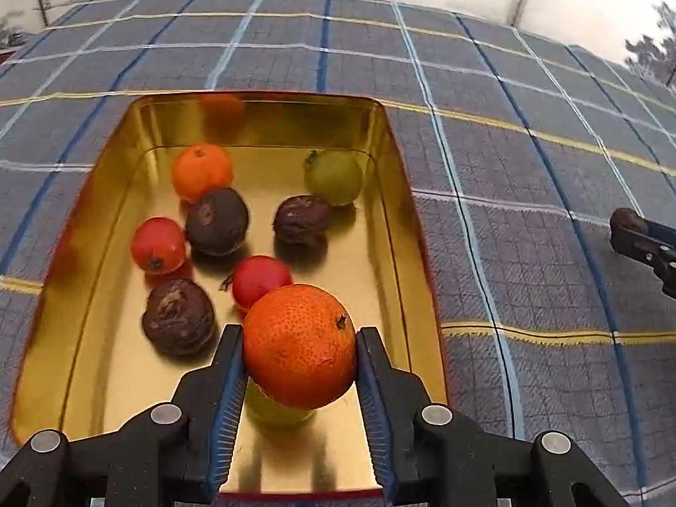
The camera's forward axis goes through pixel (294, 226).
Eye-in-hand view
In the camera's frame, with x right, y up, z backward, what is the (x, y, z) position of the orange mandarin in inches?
(0.0, -1.1, -3.9)

